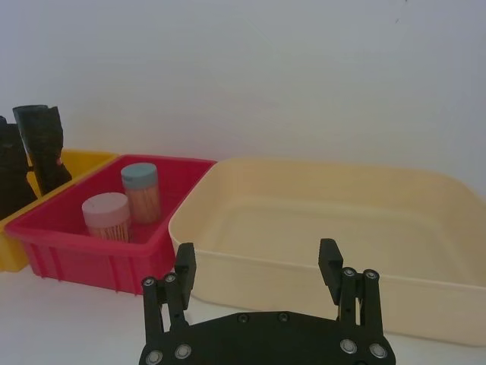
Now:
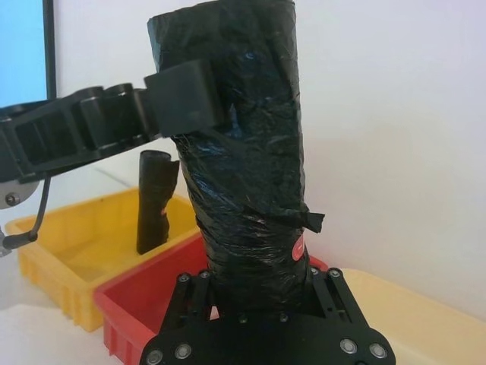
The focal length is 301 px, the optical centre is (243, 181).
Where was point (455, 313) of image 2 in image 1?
[312, 163]
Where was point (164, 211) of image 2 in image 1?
[60, 162]
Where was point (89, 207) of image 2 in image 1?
out of view
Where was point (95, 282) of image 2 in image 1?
[3, 221]
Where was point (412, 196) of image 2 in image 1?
[265, 86]
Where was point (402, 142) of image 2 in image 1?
[245, 43]
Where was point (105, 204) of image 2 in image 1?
out of view
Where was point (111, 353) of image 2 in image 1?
[43, 277]
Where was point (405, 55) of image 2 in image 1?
out of view
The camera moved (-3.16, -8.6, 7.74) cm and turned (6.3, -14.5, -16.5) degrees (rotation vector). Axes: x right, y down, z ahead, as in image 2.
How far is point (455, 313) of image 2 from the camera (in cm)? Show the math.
In image 1: (312, 163)
Lens distortion: small
Without the rotation = (312, 163) rotated by (-6.3, 14.5, 16.5) degrees = (396, 230)
Disparity in y = 230 - 313 = -83 px
Pixels from centre = 230 - 181 = 49 px
Depth = (focal length * move down - pixels from centre * move ahead) / disparity = (301 * (-8.6) - 49 * 7.74) / (-83) = (-2588.6 - 379.26) / (-83) = -2967.86 / (-83) = 35.8 cm
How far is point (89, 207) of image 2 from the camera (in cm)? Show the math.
In image 1: out of view, so can't triangulate
Estimated depth: about 46.4 cm
